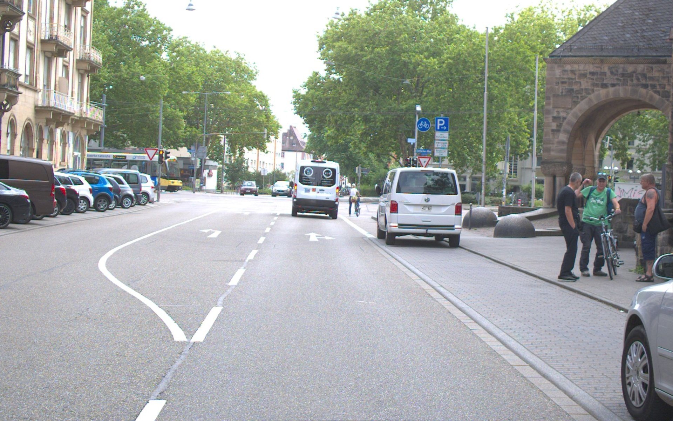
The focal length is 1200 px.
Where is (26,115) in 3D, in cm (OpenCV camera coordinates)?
(-1499, -436, 5841)

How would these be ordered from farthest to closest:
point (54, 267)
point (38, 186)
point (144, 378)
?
point (38, 186)
point (54, 267)
point (144, 378)

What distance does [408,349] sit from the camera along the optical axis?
1089 cm

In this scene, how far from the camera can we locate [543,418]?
25.8 feet

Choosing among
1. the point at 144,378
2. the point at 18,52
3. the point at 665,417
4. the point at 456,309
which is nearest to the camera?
the point at 665,417

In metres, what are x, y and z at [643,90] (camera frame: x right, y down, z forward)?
(12.21, -4.53, 47.39)

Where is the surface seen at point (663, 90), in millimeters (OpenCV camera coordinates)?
(12910, -4505, 47062)

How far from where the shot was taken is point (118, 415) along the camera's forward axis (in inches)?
296

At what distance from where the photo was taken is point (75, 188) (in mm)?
39972

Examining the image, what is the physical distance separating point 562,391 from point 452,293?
25.0ft

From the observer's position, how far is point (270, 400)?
322 inches

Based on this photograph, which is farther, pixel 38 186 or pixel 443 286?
pixel 38 186

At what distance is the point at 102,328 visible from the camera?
1177cm

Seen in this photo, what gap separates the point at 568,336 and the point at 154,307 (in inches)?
185

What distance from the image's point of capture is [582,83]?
159 feet

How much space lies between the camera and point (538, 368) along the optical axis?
32.8ft

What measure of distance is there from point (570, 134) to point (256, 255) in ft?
90.5

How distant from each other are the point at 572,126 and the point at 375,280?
3159 cm

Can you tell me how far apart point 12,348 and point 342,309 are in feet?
15.8

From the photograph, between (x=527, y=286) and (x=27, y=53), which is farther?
(x=27, y=53)

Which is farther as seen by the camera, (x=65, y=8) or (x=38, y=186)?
(x=65, y=8)

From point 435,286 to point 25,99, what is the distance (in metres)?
40.4

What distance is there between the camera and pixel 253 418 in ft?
24.8
